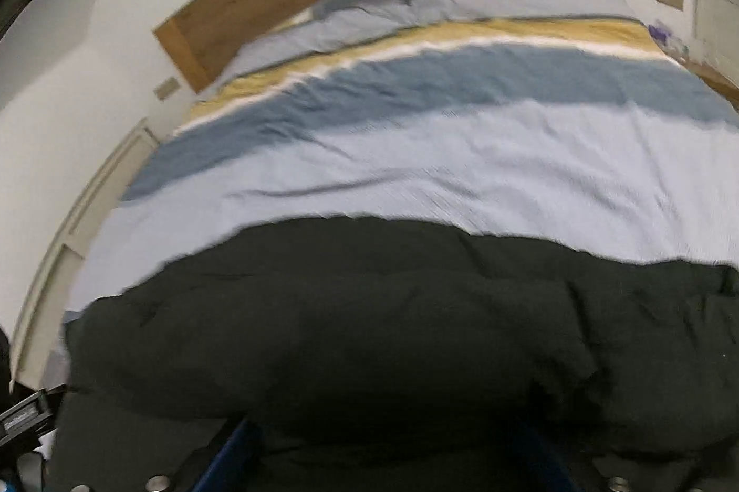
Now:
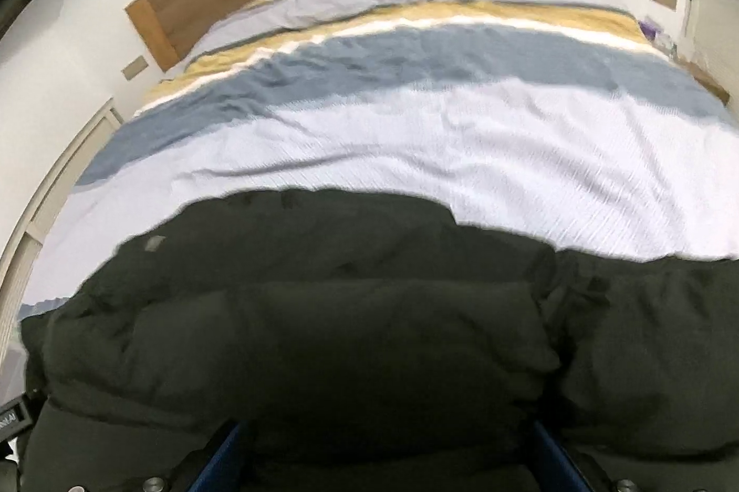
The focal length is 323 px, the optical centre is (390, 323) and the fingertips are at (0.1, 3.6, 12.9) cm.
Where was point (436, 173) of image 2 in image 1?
[463, 194]
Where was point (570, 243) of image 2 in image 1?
[581, 248]
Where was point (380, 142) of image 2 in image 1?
[412, 166]
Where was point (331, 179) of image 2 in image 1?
[371, 200]
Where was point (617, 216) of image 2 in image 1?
[623, 225]
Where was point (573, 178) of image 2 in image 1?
[584, 193]
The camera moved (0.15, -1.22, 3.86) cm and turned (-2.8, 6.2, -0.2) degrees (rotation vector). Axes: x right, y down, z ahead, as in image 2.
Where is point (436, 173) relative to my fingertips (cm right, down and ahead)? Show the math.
In image 1: (463, 194)
Lens distortion: small
Corrected for the turn = (463, 194) rotated by (2.8, -6.2, 0.2) degrees = (429, 178)
Disparity in x = 429 - 436 = -7 px, too small to triangulate
Depth: about 24.8 cm
Right of the camera: about 3.8 cm
Down from the camera: about -12.6 cm
Offset = (right, down, depth) - fingertips = (3.8, -12.6, 24.8) - (0.1, 3.6, 12.9) = (3.7, -16.2, 11.9) cm
Is that point where the fingertips would close? no
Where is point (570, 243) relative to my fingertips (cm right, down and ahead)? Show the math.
In image 1: (581, 248)
Lens distortion: too large to triangulate
Depth: about 19.8 cm
Right of the camera: about 12.7 cm
Down from the camera: about -5.7 cm
Offset = (right, down, depth) - fingertips = (12.7, -5.7, 19.8) - (0.1, 3.6, 12.9) = (12.6, -9.3, 6.9) cm
Is that point where the fingertips would close? no
